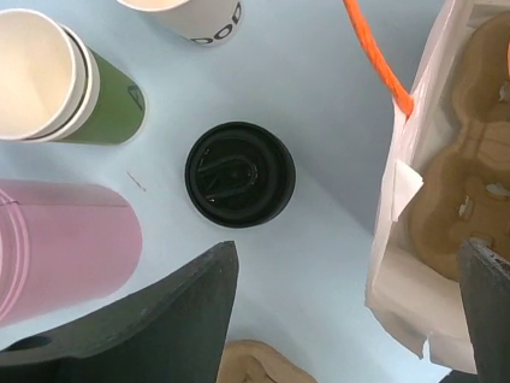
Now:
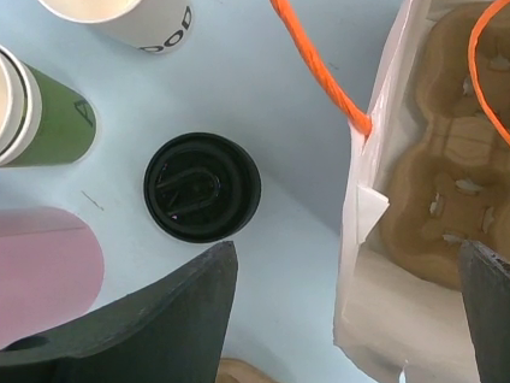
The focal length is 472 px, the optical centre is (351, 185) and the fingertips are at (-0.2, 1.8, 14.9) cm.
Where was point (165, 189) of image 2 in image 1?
[205, 173]
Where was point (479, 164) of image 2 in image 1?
out of view
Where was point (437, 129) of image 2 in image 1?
[471, 132]
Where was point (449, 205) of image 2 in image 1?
[478, 208]
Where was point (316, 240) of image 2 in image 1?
[345, 234]
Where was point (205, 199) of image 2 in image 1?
[241, 185]
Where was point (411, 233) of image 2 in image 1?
[439, 233]
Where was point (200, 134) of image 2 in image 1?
[242, 123]
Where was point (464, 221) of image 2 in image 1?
[493, 225]
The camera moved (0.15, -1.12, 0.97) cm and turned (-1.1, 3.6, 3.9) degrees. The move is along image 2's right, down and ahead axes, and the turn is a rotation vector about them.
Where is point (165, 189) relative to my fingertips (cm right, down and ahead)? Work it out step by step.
In image 1: (205, 173)
Lens distortion: small, but there's too little parallax to triangulate reliably
Depth by eye ≈ 36.6 cm
Right of the camera ≈ -14.6 cm
Down from the camera ≈ 0.3 cm
Offset = (right, down, depth) - fingertips = (-14.6, 0.3, 36.6) - (-0.2, 1.8, 14.9) = (-14.4, -1.5, 21.7) cm
Between the fingers? no
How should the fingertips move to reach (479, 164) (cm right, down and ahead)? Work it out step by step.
In image 1: out of view, so can't triangulate
Depth by eye ≈ 36.1 cm
Right of the camera = (x - centre x) · depth / focal length = (479 - 351) · 36.1 / 472 = 9.8 cm
Down from the camera = (y - centre y) · depth / focal length = (164 - 185) · 36.1 / 472 = -1.6 cm
Offset = (right, down, depth) - fingertips = (9.8, -1.6, 36.1) - (-0.2, 1.8, 14.9) = (10.0, -3.4, 21.2) cm
Between the fingers? no
